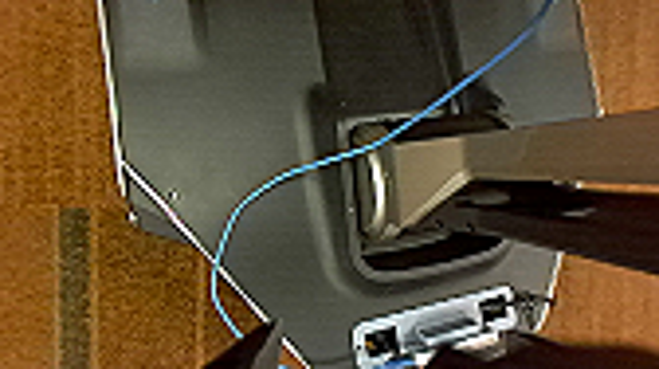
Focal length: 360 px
A straight line from point 437,52 to the brown wood floor at pixel 49,119 would be 622 millimetres long.
The distance between the lens and the brown wood floor at pixel 49,119 is 587 millimetres.
In this image, the depth of point 523,147 is roughly 206 millimetres.
